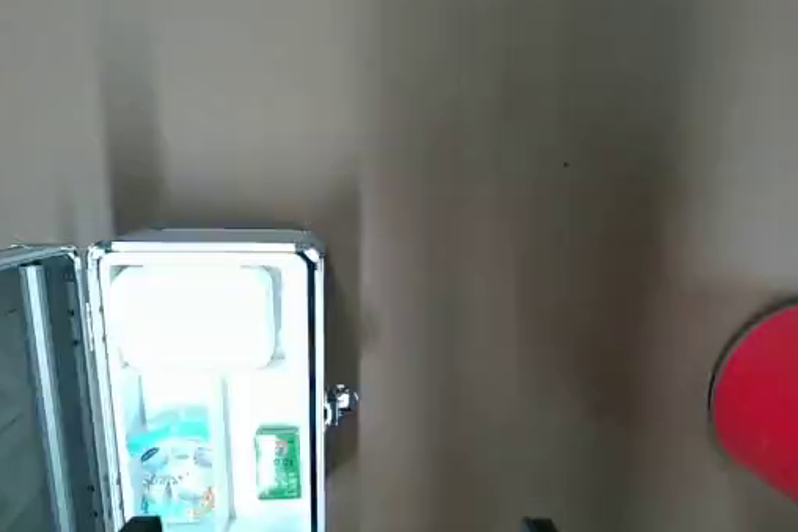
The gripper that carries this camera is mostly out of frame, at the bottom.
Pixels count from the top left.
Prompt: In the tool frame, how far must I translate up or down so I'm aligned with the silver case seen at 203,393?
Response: Down: 3.9 cm

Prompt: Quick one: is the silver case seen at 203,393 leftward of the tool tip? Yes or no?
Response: Yes

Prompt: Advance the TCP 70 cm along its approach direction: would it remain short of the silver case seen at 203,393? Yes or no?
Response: No

